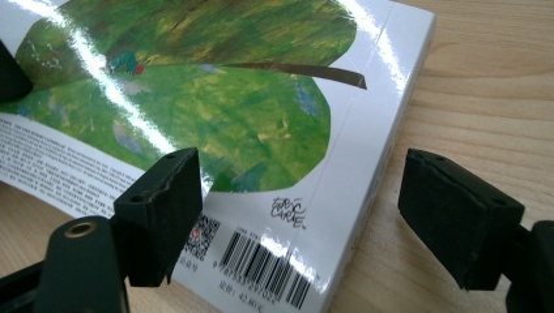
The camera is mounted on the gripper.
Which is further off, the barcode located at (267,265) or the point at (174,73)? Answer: The point at (174,73), by depth.
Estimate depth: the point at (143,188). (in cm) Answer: The depth is 6.6cm.
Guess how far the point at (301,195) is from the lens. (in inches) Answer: Depth: 3.5in.
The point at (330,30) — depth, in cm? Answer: Depth: 10.7cm.
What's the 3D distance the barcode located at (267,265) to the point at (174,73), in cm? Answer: It comes to 8.3cm.
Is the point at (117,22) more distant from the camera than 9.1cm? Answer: yes
